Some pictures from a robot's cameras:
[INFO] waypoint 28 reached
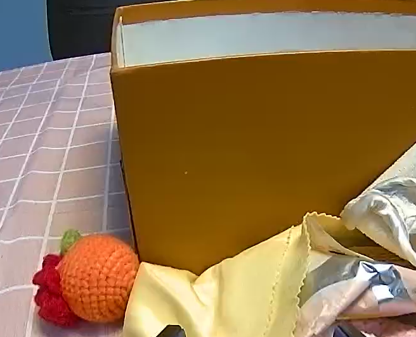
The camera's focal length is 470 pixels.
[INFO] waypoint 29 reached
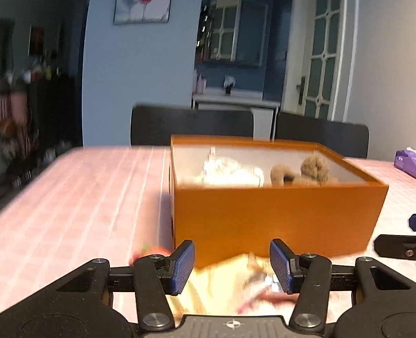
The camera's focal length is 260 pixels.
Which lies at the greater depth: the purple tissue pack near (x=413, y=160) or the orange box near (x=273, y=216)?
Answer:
purple tissue pack
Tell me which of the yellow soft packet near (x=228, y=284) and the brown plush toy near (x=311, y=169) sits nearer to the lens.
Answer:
yellow soft packet
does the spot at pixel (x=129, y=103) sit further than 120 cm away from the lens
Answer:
Yes
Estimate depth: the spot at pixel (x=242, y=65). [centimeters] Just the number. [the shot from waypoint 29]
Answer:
245.8
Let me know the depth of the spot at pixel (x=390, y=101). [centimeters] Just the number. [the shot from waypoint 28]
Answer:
20.7
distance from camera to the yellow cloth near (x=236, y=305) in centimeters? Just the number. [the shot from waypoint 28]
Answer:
19.1
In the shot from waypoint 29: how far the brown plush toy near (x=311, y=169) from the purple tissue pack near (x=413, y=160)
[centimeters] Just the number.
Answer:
66.8
